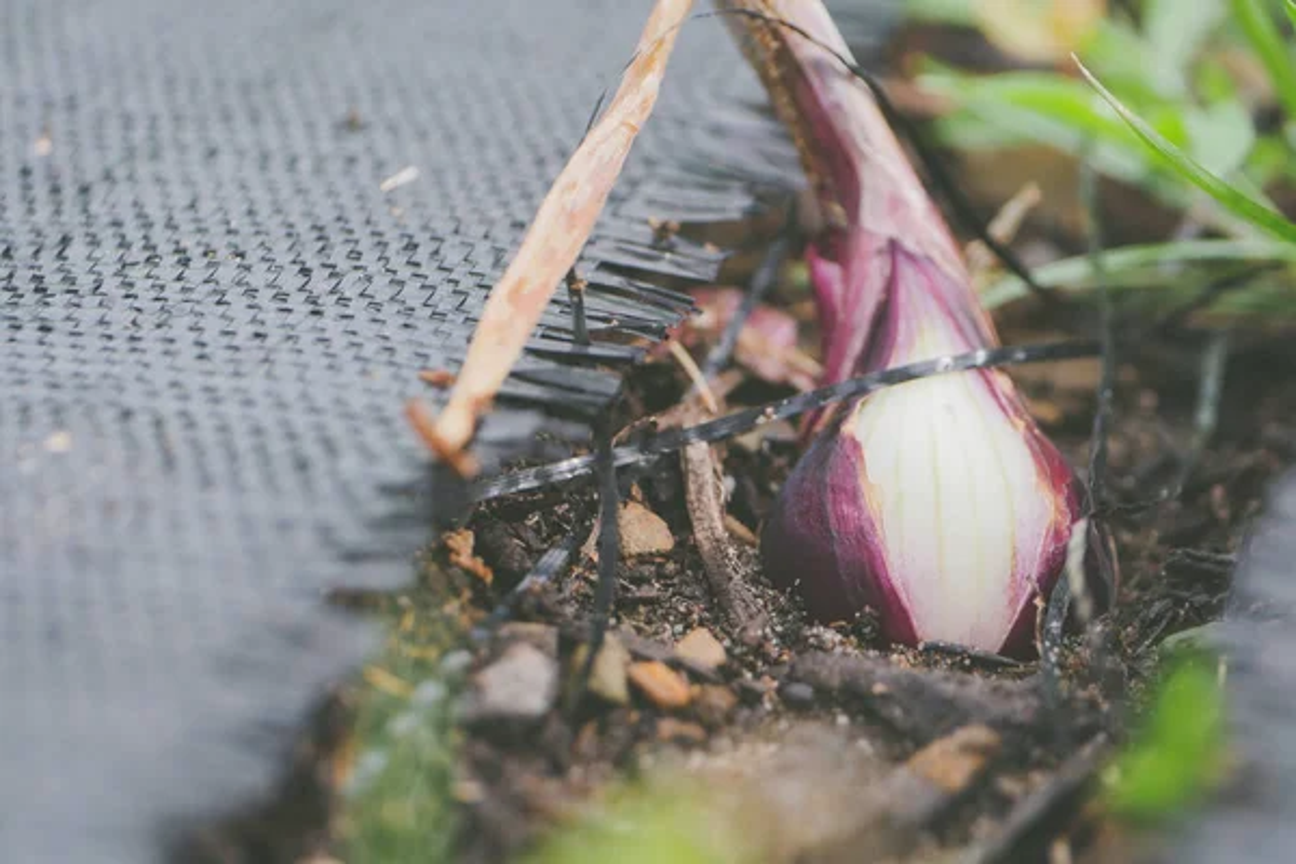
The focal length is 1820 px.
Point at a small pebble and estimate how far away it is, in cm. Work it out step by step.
Position in the image: (515, 685)
Opposite edges: (465, 711), (556, 664)
Size in the image = √((556 - 465)² + (711 - 664)²) = 102 px
Real size ≈ 1.2 cm
Depth = focal length × real size / size in the image = 1820 × 1.2 / 102 = 21.4 cm
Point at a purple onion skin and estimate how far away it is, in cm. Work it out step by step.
Position in the image: (852, 523)
Opposite edges: (903, 640), (942, 273)
Size in the image = √((942 - 903)² + (640 - 273)²) = 369 px
Real size ≈ 5.2 cm
Depth = focal length × real size / size in the image = 1820 × 5.2 / 369 = 25.6 cm
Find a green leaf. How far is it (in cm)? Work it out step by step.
Position in the image: (1171, 748)
Opposite edges: (1135, 817), (1210, 664)
Size in the image = √((1210 - 1135)² + (817 - 664)²) = 170 px
Real size ≈ 1.8 cm
Depth = focal length × real size / size in the image = 1820 × 1.8 / 170 = 19.3 cm
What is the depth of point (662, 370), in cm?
29.9
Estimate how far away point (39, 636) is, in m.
0.205
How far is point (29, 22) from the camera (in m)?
0.347
